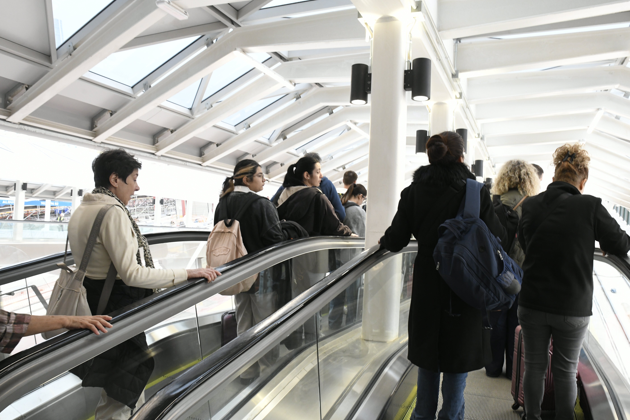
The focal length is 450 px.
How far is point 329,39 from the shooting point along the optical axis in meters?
7.41

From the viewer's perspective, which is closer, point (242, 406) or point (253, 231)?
point (242, 406)

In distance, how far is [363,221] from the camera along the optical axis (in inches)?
210

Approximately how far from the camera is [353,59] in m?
9.40

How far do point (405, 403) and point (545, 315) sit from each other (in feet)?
4.13

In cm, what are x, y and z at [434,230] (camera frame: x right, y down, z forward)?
(61, 11, 227)

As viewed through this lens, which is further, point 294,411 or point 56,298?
point 56,298

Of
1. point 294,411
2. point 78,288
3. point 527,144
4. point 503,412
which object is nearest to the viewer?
point 294,411

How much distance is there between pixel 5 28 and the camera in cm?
722

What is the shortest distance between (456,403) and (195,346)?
1.58 meters

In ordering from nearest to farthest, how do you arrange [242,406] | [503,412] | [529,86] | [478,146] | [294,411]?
[242,406]
[294,411]
[503,412]
[529,86]
[478,146]

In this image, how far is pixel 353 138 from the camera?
1755 centimetres

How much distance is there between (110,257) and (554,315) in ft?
7.03

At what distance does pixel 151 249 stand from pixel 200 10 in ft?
14.5

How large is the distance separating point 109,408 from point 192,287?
2.15 ft

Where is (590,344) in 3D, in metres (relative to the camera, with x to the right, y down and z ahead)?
(2.02, 0.98, 3.24)

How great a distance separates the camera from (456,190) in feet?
7.37

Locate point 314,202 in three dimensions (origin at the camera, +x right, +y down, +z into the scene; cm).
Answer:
(0, -7, 413)

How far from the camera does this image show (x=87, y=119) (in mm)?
10533

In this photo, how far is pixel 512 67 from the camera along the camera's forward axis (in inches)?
297

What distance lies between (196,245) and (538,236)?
229 inches

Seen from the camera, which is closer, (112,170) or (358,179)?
(112,170)

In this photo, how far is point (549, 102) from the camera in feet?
36.7
